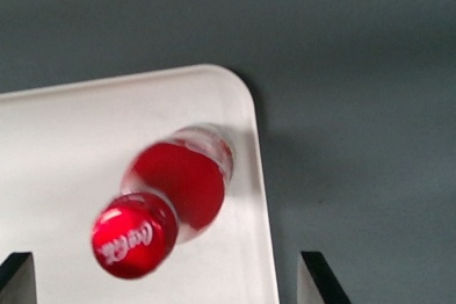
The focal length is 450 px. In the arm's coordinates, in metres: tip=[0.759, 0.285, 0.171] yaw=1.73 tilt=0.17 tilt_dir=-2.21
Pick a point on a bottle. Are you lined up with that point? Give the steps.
Bottle: at (167, 202)
Where the gripper would land: (165, 253)
Error right in the image ≈ -0.001 m
Error up in the image ≈ 0.016 m
Image right, in the arm's axes = (cos(yaw), sin(yaw)) = (cos(1.73), sin(1.73)) = (-0.159, 0.987)
Image up, in the arm's axes = (-sin(yaw), cos(yaw)) = (-0.987, -0.159)
Move = error right × image right + error up × image up = -0.001 × (-0.159, 0.987) + 0.016 × (-0.987, -0.159) = (-0.016, -0.004) m
Target = tip + move = (0.759, 0.285) + (-0.016, -0.004) = (0.743, 0.281) m
Length of the move = √((-0.016)² + (-0.004)²) = 0.016 m
Lined up (within 0.02 m)? 0.016 < 0.02, so yes
